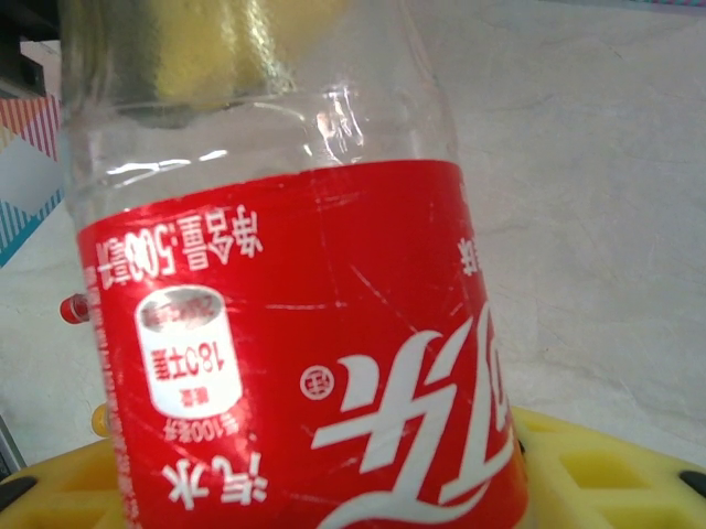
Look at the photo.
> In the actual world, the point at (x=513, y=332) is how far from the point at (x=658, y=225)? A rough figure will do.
about 133 millimeters
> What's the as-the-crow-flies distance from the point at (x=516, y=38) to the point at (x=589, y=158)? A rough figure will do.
about 173 millimeters
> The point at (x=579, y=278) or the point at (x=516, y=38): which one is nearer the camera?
the point at (x=579, y=278)
